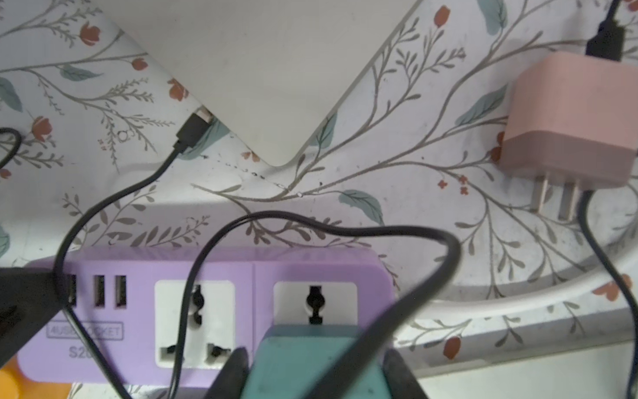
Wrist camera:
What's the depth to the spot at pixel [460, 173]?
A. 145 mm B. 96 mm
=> A
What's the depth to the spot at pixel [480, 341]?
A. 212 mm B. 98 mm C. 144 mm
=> C
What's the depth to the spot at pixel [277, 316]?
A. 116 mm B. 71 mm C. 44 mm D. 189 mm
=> A
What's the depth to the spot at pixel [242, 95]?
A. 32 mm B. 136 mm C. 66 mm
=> B
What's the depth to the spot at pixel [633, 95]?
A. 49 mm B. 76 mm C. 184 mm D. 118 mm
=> D
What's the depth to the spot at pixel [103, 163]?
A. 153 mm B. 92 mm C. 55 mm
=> A
